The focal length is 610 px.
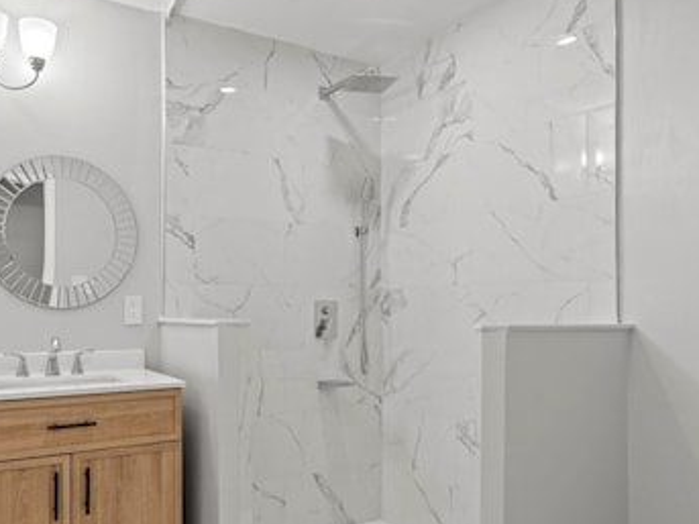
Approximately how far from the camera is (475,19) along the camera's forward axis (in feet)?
9.13

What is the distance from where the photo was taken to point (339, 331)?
2.98 meters

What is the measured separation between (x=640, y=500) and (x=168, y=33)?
250 cm

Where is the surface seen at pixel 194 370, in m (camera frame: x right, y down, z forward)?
(-0.57, 0.40, 2.14)

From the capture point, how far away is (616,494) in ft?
6.99

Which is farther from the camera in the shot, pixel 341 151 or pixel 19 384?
pixel 341 151

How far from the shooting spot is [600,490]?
2.07 metres

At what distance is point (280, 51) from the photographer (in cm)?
286

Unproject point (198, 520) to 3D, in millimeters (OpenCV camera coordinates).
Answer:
(-553, 948, 2096)

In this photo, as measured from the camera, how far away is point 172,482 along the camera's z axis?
1942 millimetres

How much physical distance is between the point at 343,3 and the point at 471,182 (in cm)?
92

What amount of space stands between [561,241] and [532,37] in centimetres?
81

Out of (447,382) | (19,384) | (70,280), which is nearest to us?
(19,384)

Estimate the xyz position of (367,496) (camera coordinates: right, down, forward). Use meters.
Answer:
(0.08, 1.16, 2.97)

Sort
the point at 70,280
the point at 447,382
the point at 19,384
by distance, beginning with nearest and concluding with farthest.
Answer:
1. the point at 19,384
2. the point at 70,280
3. the point at 447,382

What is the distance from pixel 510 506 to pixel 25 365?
168 cm

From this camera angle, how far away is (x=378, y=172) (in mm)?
3176

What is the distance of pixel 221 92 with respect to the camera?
2.69 meters

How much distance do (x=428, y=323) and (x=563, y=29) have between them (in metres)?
1.28

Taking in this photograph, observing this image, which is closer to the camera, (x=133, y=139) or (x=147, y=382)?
(x=147, y=382)

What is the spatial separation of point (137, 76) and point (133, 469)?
1602 millimetres

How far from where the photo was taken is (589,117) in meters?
2.37

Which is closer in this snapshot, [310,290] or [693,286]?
[693,286]
